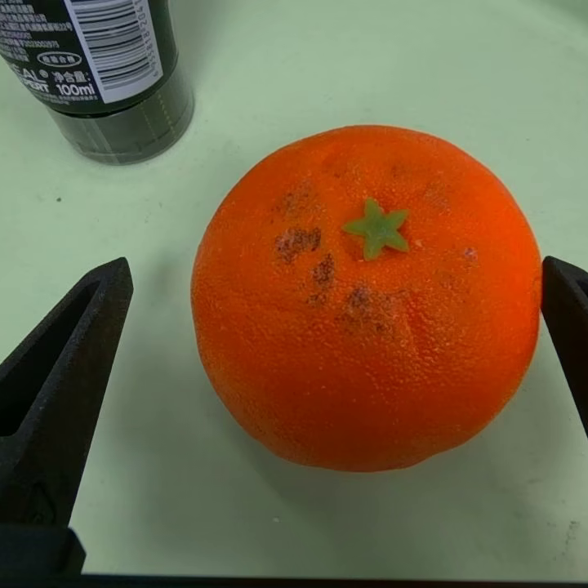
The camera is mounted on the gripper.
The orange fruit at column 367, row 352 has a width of 0.065 m.
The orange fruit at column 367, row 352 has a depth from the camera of 0.085 m.
